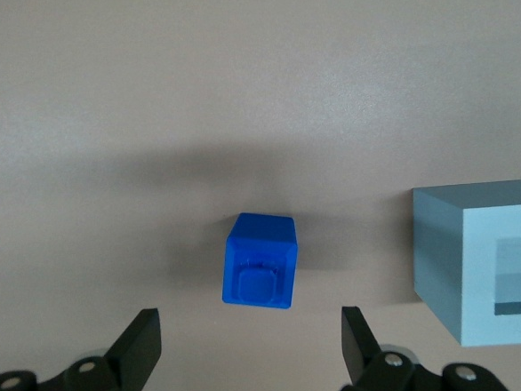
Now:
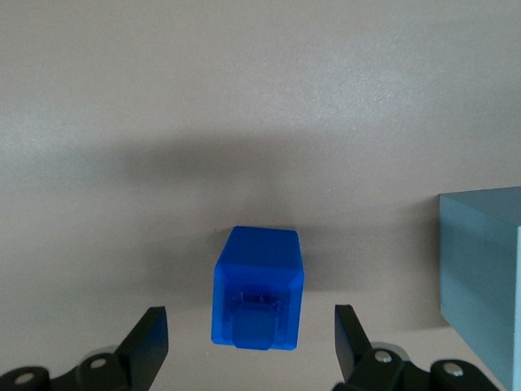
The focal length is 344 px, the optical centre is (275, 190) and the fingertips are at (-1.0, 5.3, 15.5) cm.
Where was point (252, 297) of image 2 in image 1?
[256, 263]
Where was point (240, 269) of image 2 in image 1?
[247, 242]
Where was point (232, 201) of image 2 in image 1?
[238, 192]
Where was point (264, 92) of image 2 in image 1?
[267, 101]
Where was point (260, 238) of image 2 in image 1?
[262, 222]
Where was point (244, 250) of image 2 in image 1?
[249, 229]
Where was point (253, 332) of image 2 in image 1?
[256, 291]
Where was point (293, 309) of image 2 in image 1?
[288, 274]
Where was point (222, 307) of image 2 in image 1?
[232, 272]
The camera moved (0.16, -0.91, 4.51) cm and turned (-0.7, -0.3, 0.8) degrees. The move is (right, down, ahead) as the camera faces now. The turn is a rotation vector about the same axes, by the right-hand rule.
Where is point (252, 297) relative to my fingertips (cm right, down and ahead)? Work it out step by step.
Same point in image 1: (256, 263)
Lens distortion: small
Corrected for the turn = (256, 263) rotated by (0.7, 0.3, -0.8) degrees = (259, 259)
Disparity in y = 259 - 297 = -38 px
Pixels from centre = 259 - 190 = 69 px
Depth = (focal length * move down - pixels from centre * move ahead) / disparity = (344 * (-0.91) - 69 * 4.51) / (-38) = (-313.04 - 311.19) / (-38) = -624.23 / (-38) = 16.4 cm
Right of the camera = (x - centre x) * depth / focal length = (252 - 275) * 16.4 / 344 = -1.1 cm
Down from the camera = (y - centre y) * depth / focal length = (297 - 190) * 16.4 / 344 = 5.1 cm
Offset = (right, down, depth) - fingertips = (-1.1, 5.1, 16.4) - (-1.0, 5.3, 15.5) = (-0.1, -0.2, 0.9) cm
Between the fingers? maybe
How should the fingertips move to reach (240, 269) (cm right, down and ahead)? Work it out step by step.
Same point in image 1: (247, 242)
Lens distortion: small
Corrected for the turn = (247, 242) rotated by (0.7, 0.3, -0.8) degrees = (250, 238)
Disparity in y = 238 - 269 = -31 px
Pixels from centre = 238 - 190 = 48 px
Depth = (focal length * move down - pixels from centre * move ahead) / disparity = (344 * (-0.91) - 48 * 4.51) / (-31) = (-313.04 - 216.48) / (-31) = -529.52 / (-31) = 17.1 cm
Right of the camera = (x - centre x) * depth / focal length = (240 - 275) * 17.1 / 344 = -1.7 cm
Down from the camera = (y - centre y) * depth / focal length = (269 - 190) * 17.1 / 344 = 3.9 cm
Offset = (right, down, depth) - fingertips = (-1.7, 3.9, 17.1) - (-1.0, 5.3, 15.5) = (-0.7, -1.4, 1.6) cm
Between the fingers? no
